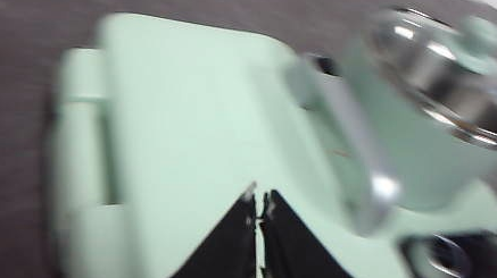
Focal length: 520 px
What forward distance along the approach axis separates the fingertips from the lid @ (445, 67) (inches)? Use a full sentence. In the gripper's forward direction, the gap from the tips to the lid @ (445, 67) measures 10.3 in.
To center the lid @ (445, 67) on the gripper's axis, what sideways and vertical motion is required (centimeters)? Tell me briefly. Move 13.8 cm right and 5.3 cm down.
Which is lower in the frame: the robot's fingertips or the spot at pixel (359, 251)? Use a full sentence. In the frame, the spot at pixel (359, 251) appears lower than the robot's fingertips.
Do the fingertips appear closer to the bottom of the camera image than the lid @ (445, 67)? Yes.
